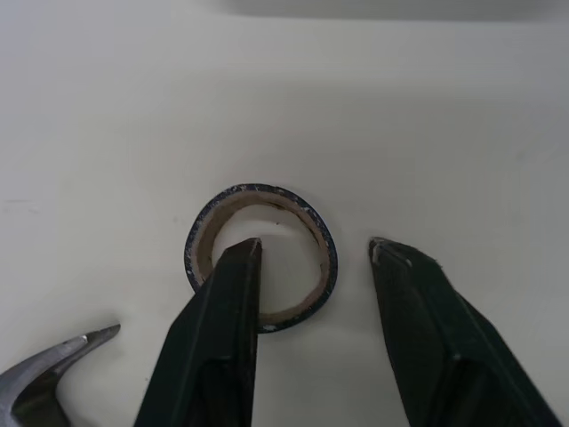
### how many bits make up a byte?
eight bits

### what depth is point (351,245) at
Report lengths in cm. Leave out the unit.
10.2

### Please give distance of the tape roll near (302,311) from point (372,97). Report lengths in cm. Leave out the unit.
7.0

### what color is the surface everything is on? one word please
white

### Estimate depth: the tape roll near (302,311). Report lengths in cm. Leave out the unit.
9.7

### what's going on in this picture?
a dark two-fingered gripper is reaching toward a dark-edged ring that looks like a roll of tape on a pale surface, with a curved metal tool at the lower left.

